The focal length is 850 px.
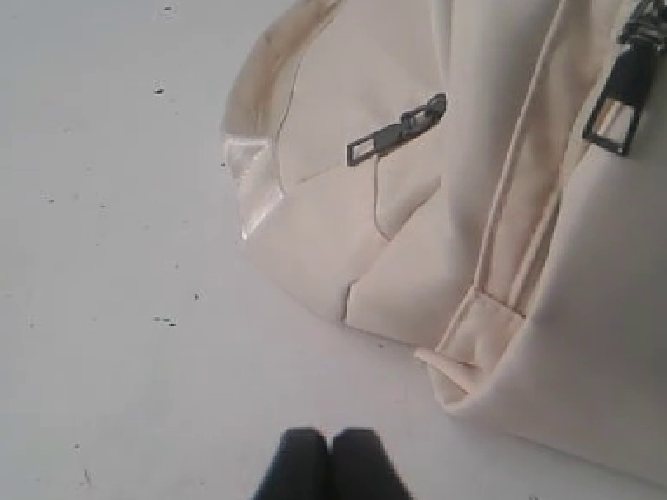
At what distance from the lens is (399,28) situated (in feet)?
1.064

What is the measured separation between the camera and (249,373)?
30.1 centimetres

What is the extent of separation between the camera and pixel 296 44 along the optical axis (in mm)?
412

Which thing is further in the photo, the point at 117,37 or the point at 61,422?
the point at 117,37

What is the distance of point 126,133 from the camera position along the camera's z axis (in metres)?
0.412

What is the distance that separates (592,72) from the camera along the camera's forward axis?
20.2cm

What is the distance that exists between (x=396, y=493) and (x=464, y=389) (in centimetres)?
19.2

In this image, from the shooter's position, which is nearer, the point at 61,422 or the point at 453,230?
the point at 453,230

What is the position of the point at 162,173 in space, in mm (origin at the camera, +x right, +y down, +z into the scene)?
(-77, -35, 387)

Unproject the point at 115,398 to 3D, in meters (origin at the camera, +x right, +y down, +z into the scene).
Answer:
(-0.076, 0.051, 0.296)

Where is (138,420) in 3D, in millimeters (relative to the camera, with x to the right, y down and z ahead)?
(-66, 58, 288)

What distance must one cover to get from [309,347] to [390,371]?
0.031m

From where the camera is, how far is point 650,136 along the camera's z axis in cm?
18.5

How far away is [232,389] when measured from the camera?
0.973ft

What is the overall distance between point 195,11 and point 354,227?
27.4 cm

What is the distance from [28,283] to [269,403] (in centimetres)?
11.6

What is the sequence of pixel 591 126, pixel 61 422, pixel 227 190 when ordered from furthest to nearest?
1. pixel 227 190
2. pixel 61 422
3. pixel 591 126

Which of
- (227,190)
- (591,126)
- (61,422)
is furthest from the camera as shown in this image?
(227,190)

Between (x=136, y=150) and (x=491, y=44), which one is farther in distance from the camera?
(x=136, y=150)

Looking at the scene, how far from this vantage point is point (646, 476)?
25.8 centimetres

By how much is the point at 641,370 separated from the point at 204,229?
0.648 ft

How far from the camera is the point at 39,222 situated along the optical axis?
1.199ft
